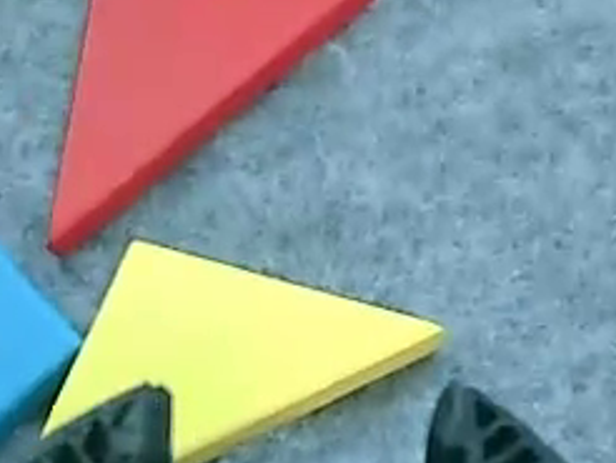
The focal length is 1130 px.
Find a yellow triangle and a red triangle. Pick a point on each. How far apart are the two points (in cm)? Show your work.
Yellow triangle: pixel (249, 349), depth ~ 21.7 cm
Red triangle: pixel (176, 53), depth ~ 25.6 cm
Gap in the image plane ~ 6.4 cm
Depth gap = 25.6 - 21.7 = 3.9 cm
Straight-line distance = sqrt(gap in the image plane**2 + depth gap**2) = sqrt(6.4**2 + 3.9**2) = 7.5 cm
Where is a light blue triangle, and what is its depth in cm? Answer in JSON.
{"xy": [26, 344], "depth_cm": 22.9}
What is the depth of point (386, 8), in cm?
26.0
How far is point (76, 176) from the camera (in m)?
0.246
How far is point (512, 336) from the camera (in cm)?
21.9
